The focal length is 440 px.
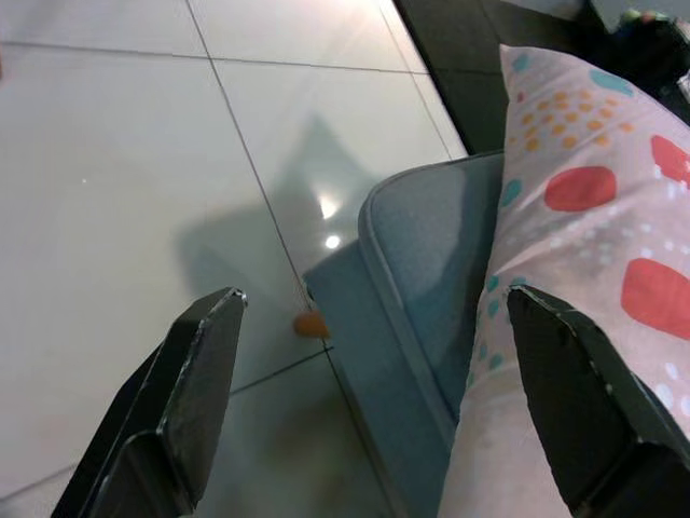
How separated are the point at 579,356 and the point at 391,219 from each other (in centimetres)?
32.9

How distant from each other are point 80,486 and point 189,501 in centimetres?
2.2

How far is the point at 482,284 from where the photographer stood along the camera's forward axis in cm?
40.1

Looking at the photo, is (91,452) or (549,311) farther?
(549,311)

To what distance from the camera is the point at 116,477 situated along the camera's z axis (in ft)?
0.20

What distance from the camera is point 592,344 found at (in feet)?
0.27

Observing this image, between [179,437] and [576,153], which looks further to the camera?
[576,153]

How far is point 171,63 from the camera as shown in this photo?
0.84 m

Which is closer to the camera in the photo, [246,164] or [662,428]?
[662,428]

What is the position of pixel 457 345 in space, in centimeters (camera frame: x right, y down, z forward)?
(9.7, 7.6, 37.2)

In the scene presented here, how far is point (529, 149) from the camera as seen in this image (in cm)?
44.2

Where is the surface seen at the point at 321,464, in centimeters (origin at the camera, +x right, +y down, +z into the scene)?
(-3.7, 35.8, 75.7)

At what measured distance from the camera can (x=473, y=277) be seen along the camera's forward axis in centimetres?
40.4

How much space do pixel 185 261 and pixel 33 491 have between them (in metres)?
0.35

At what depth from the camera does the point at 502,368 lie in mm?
315

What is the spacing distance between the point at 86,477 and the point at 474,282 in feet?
1.23

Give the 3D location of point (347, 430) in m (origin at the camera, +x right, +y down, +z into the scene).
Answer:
(0.008, 0.314, 0.797)

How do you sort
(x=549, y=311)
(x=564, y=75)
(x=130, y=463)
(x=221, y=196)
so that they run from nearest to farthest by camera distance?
(x=130, y=463) → (x=549, y=311) → (x=564, y=75) → (x=221, y=196)

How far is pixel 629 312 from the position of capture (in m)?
0.31

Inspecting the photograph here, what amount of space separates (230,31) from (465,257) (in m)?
0.80

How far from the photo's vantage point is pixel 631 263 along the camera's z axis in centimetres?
32.8

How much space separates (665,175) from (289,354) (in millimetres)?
597

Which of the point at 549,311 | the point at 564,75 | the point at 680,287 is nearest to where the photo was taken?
the point at 549,311
